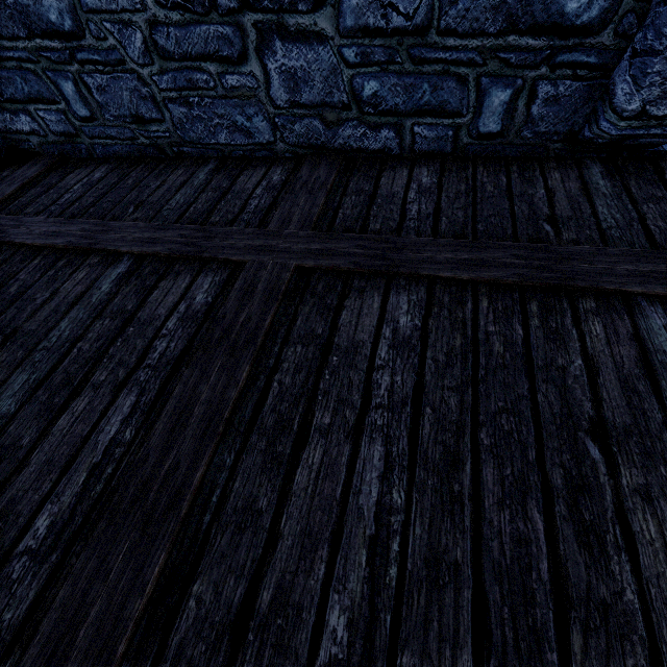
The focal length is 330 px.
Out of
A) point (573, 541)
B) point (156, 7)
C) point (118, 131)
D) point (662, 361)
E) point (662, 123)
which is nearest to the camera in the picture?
point (573, 541)

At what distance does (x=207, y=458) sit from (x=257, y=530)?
35 cm

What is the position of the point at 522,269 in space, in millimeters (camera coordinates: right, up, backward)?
(999, 339, -1762)

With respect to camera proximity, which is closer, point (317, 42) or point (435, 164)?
point (317, 42)

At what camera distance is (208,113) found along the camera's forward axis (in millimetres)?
2787

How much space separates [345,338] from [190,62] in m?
2.51

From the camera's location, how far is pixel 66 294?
2.13 meters

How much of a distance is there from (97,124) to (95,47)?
2.26 feet

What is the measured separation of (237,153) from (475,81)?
1987 millimetres

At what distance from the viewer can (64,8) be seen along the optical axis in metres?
2.43

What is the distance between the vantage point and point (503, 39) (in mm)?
2014

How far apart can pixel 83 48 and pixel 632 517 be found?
172 inches

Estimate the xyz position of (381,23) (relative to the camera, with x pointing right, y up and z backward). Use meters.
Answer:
(0.30, 1.94, -2.09)

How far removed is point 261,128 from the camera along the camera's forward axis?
2787mm

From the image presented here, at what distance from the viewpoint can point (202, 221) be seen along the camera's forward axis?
2.48 meters

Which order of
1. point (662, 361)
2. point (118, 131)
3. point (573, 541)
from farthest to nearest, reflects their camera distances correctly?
1. point (118, 131)
2. point (662, 361)
3. point (573, 541)

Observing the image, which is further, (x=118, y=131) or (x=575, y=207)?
(x=118, y=131)

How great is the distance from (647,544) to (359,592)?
919 millimetres

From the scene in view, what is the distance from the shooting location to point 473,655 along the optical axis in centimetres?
95

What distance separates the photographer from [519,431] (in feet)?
4.25

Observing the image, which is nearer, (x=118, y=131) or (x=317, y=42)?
(x=317, y=42)

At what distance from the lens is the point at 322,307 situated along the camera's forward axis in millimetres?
1805

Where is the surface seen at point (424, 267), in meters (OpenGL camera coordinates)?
(0.51, 0.37, -1.86)
